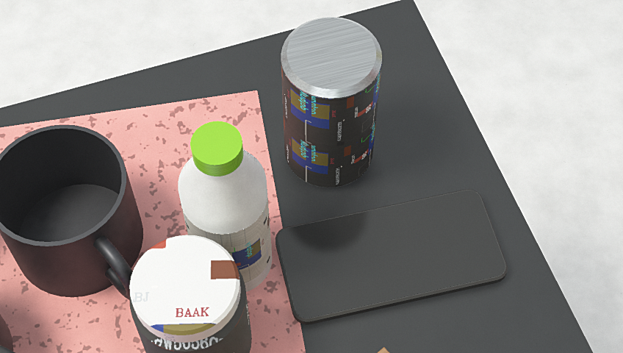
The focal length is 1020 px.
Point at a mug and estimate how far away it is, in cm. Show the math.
Position in the image: (66, 204)
Endpoints: (71, 125), (71, 296)
Apparent size = 296 - 125 = 171 px
Real size ≈ 11.8 cm
Depth = focal length · real size / apparent size = 1020 · 11.8 / 171 = 70.4 cm
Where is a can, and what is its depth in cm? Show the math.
Position in the image: (330, 100)
Endpoints: (283, 102), (377, 102)
Apparent size = 377 - 283 = 94 px
Real size ≈ 6.3 cm
Depth = focal length · real size / apparent size = 1020 · 6.3 / 94 = 68.4 cm
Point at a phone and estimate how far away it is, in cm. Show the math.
Position in the image: (389, 256)
Endpoints: (284, 278), (494, 231)
Apparent size = √((494 - 284)² + (278 - 231)²) = 215 px
Real size ≈ 15.2 cm
Depth = focal length · real size / apparent size = 1020 · 15.2 / 215 = 72.1 cm
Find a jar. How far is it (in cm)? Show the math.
Position in the image: (189, 298)
Endpoints: (130, 294), (245, 294)
Apparent size = 245 - 130 = 115 px
Real size ≈ 6.9 cm
Depth = focal length · real size / apparent size = 1020 · 6.9 / 115 = 61.2 cm
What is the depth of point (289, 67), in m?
0.657
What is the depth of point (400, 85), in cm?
79.9
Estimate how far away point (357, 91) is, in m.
0.651
